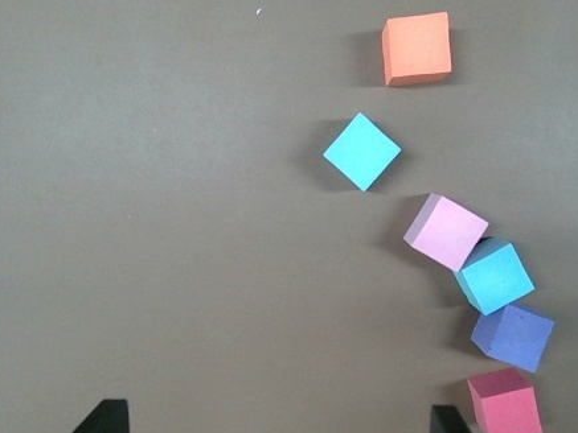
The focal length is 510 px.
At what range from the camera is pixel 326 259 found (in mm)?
610

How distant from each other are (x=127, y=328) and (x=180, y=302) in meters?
0.07

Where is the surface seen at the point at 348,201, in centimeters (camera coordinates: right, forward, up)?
(7.1, 60.3, 1.7)

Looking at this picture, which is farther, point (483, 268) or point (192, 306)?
point (192, 306)

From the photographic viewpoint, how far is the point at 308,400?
62.6 cm

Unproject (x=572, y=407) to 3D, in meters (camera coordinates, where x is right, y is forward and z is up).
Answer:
(0.350, 0.605, -0.237)

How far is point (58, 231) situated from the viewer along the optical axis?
629 mm

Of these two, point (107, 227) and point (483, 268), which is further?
point (107, 227)

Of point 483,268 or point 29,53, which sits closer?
point 483,268

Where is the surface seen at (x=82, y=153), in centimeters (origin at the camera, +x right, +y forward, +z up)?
(-24.3, 62.0, 7.4)

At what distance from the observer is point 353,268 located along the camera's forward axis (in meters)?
0.61

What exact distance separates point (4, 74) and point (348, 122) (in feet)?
1.33

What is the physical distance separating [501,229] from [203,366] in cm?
39.8

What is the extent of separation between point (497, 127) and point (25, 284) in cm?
59.7

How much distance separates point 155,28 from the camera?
602mm

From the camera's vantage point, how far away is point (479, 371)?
610 mm

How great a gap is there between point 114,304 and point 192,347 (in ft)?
0.36

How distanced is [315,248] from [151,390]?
0.27m

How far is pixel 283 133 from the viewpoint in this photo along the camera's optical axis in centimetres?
60.2

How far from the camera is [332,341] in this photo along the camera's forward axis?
0.62 meters

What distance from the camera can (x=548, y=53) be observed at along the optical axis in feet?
1.89
